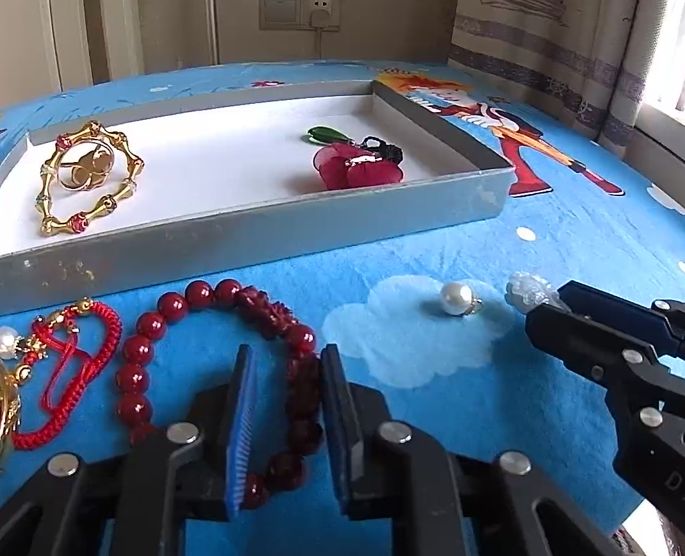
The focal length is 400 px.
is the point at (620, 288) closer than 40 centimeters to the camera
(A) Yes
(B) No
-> (A) Yes
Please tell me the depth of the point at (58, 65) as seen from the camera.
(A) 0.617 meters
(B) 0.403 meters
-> (A) 0.617 meters
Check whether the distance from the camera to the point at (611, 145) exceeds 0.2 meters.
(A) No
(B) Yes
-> (B) Yes
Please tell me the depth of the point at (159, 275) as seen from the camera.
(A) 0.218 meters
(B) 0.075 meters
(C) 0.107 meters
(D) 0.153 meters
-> (D) 0.153 meters
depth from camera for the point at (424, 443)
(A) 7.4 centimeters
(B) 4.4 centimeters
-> (A) 7.4 centimeters
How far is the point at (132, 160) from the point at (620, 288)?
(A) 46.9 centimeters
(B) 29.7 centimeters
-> (B) 29.7 centimeters
